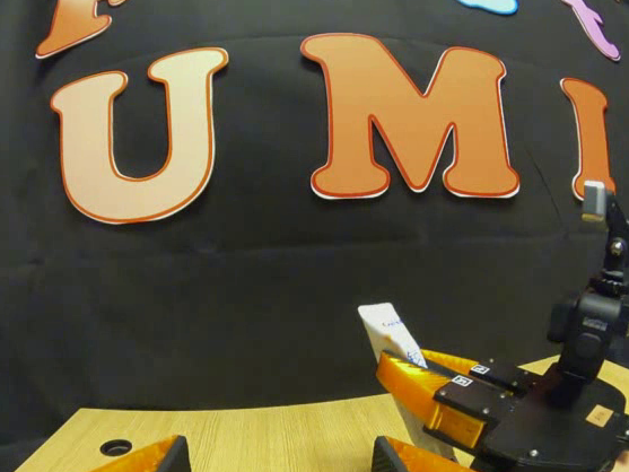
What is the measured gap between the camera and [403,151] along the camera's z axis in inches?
22.83

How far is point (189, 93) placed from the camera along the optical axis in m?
0.529

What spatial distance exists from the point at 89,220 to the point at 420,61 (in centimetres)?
66.0

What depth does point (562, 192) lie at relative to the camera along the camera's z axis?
622 mm

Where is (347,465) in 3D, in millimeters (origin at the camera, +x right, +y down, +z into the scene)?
(53, 346, 395)

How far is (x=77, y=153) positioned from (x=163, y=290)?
0.315 m

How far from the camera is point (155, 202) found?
1.765ft

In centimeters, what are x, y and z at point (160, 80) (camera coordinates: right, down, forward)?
(-24.6, -30.8, 52.1)

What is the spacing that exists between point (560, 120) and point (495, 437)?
29.38 inches

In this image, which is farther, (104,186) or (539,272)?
(539,272)

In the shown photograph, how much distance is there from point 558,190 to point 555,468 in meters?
0.688

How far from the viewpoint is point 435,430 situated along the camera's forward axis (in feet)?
0.595

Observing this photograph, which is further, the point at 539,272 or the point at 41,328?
the point at 539,272

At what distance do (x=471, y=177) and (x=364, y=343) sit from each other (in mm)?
387

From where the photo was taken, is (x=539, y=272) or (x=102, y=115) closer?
(x=102, y=115)

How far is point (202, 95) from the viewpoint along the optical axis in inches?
20.99

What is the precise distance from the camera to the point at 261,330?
0.581 meters

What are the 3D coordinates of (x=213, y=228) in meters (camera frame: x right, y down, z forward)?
(-0.157, -0.016, 0.555)

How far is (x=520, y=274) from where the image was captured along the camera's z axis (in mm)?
629

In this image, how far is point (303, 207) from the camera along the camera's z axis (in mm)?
571

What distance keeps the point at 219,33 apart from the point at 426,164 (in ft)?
1.432
